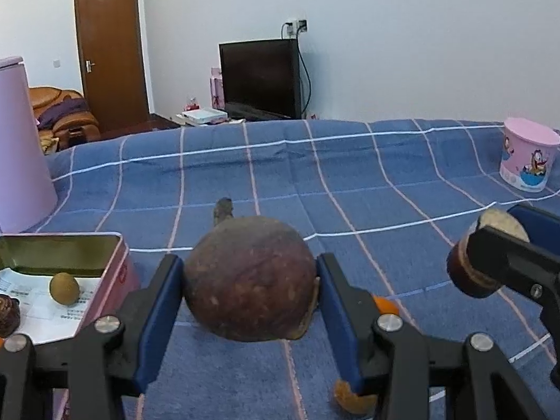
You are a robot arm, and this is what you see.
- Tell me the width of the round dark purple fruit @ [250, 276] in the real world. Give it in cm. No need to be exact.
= 5
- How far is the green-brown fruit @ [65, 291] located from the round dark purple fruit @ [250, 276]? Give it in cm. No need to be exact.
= 20
